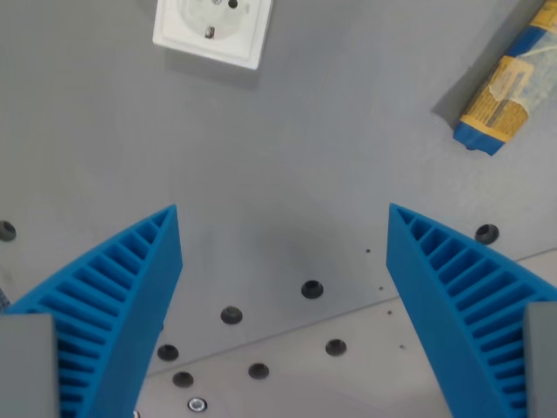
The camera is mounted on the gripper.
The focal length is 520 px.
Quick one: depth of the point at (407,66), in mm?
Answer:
354 millimetres
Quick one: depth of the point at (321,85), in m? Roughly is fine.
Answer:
0.36 metres
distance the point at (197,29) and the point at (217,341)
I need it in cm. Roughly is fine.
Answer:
26 centimetres
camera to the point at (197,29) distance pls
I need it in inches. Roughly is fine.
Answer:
12 inches
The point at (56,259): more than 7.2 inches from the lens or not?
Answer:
yes
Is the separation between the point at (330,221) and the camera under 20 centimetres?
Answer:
no
